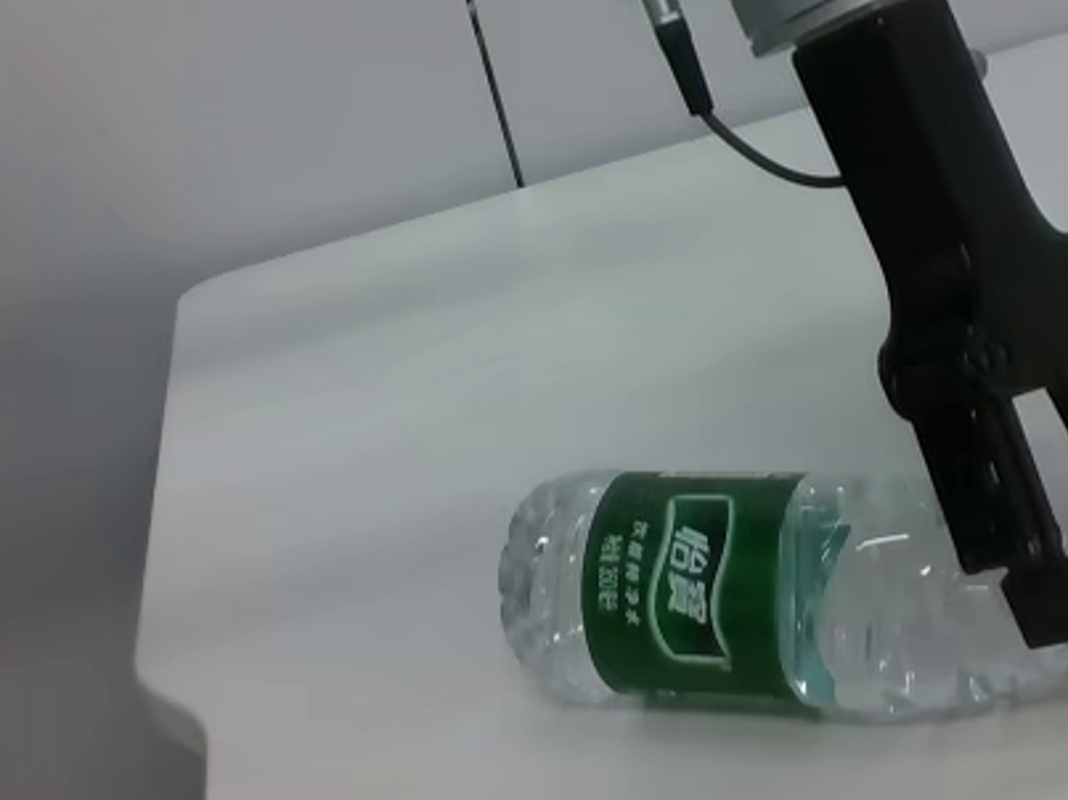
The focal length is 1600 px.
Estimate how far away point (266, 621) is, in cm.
52.3
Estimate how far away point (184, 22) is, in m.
0.819
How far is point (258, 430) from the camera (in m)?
0.666
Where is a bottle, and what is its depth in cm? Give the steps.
Position in the image: (814, 594)
Edges: (849, 716), (855, 478)
Span in pixels = √((855 - 849)² + (716 - 478)²) = 238 px
Physical span ≈ 5.8 cm
Depth = focal length × physical span / span in pixels = 1600 × 5.8 / 238 = 39.0 cm
